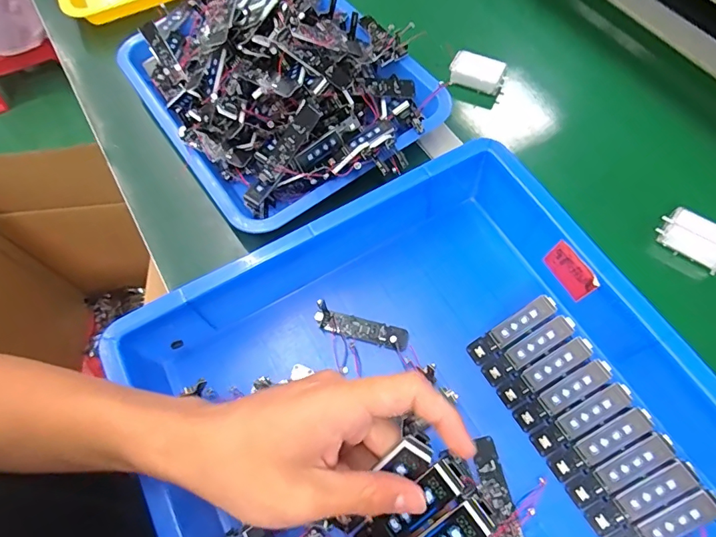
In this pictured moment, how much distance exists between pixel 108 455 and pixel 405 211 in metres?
0.290

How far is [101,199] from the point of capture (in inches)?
34.55

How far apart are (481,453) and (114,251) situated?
0.945 m

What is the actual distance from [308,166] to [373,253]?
106 mm

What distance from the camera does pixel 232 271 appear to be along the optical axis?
1.169ft

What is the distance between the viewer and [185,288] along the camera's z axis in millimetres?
353

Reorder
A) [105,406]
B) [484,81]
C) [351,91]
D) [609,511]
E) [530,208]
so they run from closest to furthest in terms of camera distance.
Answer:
[105,406] < [609,511] < [530,208] < [351,91] < [484,81]

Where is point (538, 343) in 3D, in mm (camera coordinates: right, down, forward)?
(145, 60, 364)

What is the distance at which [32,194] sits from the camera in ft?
2.756

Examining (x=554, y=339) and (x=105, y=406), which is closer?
(x=105, y=406)

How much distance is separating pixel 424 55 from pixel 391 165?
417 millimetres

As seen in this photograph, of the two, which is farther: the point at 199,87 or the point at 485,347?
the point at 199,87

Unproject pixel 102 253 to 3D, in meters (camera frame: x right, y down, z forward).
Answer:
(-0.574, -0.034, 1.020)

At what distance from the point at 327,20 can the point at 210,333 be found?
346 millimetres

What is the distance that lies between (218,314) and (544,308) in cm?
26.9

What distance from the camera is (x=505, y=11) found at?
0.730 metres

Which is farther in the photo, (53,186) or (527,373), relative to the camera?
(53,186)

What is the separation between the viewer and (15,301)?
982 millimetres

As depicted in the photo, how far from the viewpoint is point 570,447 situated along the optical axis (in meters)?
0.341

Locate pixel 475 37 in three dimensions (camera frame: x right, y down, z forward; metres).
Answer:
(0.195, -0.386, 0.758)

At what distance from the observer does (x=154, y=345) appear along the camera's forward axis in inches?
14.56

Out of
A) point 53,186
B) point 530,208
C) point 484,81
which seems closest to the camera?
point 530,208

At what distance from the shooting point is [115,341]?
34.1cm
